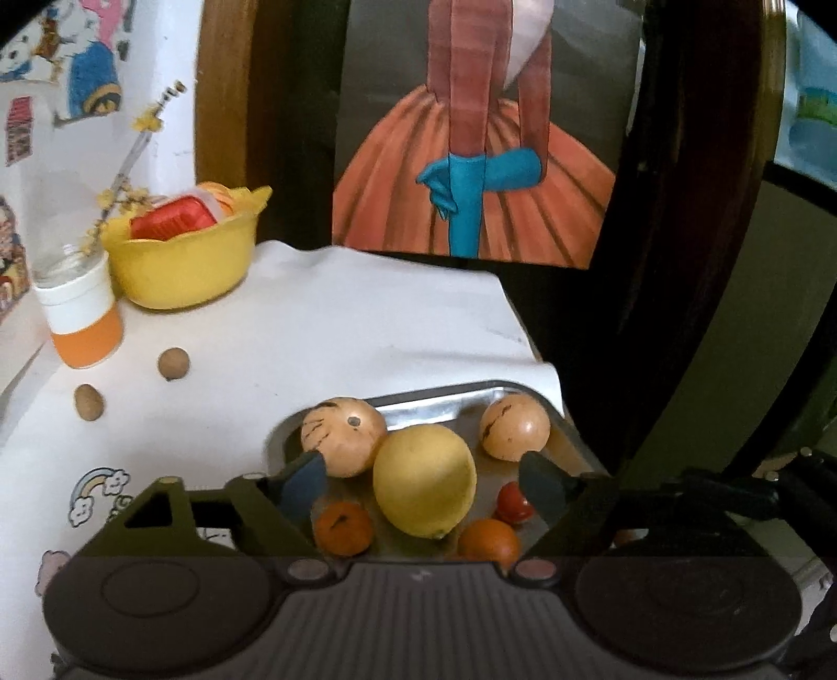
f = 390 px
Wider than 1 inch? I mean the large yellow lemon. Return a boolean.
True
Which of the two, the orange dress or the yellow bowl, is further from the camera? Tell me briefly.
The orange dress, it's more distant.
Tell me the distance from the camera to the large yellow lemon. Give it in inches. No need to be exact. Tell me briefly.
I'd estimate 7 inches.
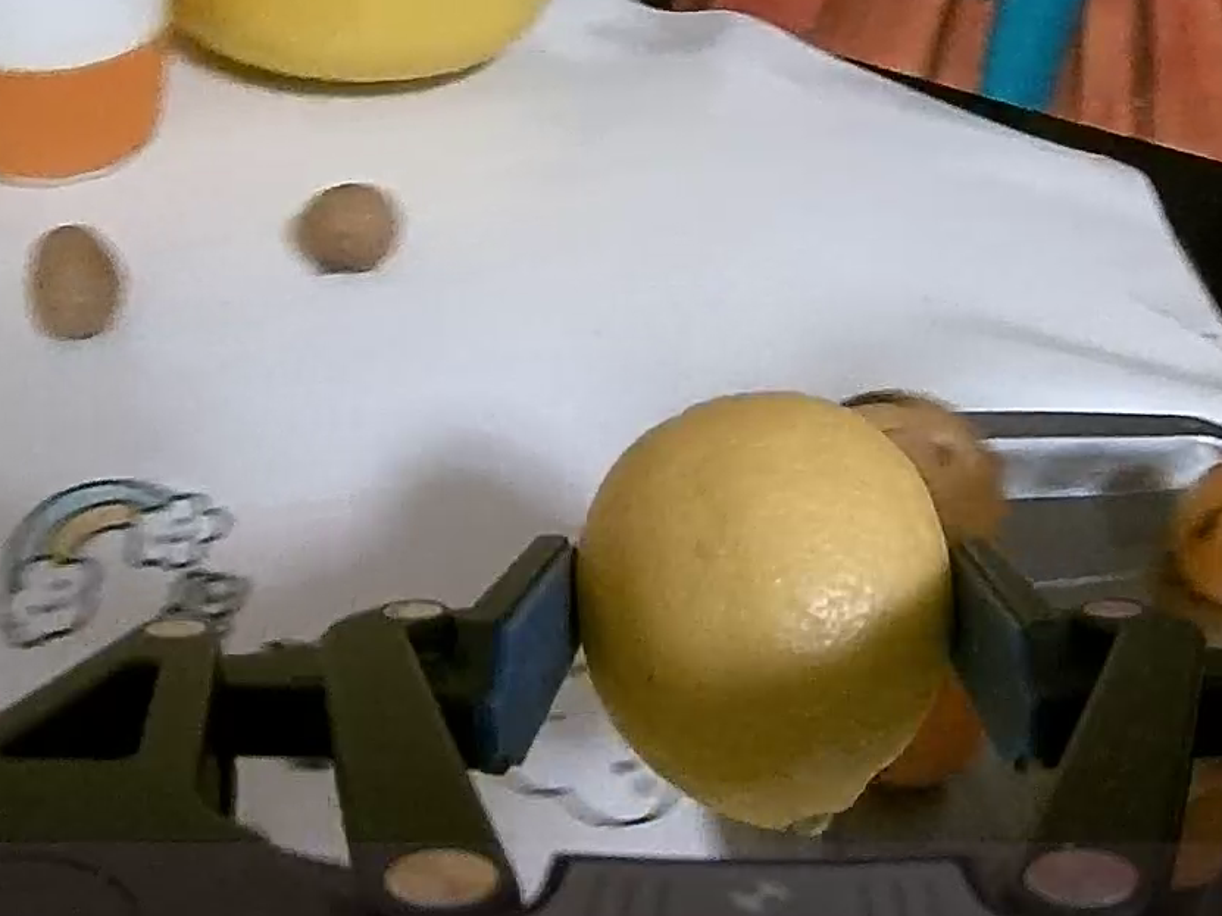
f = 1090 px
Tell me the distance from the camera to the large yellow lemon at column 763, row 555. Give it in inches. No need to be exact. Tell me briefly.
I'd estimate 5 inches.
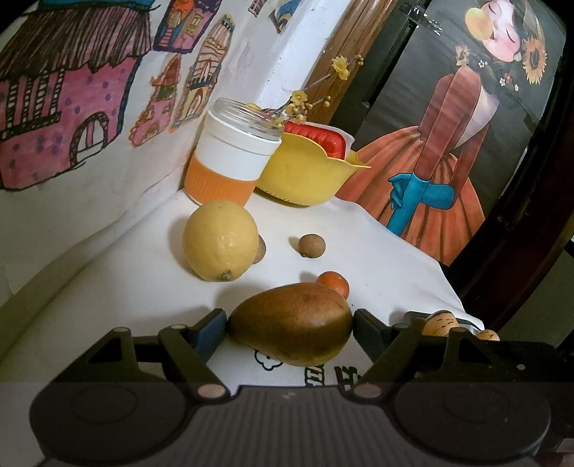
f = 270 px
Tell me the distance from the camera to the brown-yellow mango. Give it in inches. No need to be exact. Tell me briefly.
I'd estimate 5 inches.
